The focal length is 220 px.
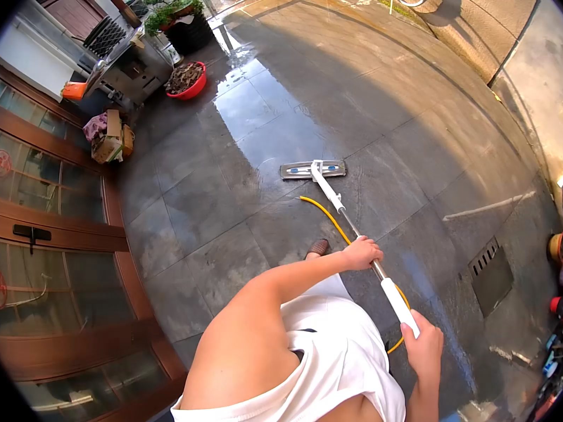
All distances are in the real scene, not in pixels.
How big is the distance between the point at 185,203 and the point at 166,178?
327mm

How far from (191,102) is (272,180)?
3.987 feet

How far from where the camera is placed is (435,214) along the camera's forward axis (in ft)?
4.153

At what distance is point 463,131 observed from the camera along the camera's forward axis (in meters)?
1.220

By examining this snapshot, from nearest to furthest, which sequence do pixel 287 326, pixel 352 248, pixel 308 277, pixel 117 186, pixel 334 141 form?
pixel 287 326 < pixel 308 277 < pixel 352 248 < pixel 334 141 < pixel 117 186

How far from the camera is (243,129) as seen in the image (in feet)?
5.462

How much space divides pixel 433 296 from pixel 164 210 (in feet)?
7.206

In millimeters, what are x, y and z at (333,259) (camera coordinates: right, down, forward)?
(119, 114, 483)

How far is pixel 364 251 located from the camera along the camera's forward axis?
523 millimetres

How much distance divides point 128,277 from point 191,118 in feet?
5.083

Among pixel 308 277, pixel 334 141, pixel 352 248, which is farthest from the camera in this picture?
pixel 334 141

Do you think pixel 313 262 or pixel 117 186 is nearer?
pixel 313 262

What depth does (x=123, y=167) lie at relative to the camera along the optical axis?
1.804 metres

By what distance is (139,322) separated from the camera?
127.1 centimetres

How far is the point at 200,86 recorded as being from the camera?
69.06 inches

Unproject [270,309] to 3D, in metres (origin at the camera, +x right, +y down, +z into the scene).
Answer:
(-0.017, 0.151, 0.308)

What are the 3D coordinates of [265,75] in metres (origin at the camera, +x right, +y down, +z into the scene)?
(-0.166, -1.273, 1.749)

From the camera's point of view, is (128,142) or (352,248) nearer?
(352,248)

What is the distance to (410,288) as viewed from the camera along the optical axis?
1222 millimetres

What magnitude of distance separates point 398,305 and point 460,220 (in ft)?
4.464

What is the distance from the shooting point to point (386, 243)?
4.352ft

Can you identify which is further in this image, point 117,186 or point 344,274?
point 117,186

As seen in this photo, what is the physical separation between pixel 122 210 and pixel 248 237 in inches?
54.63
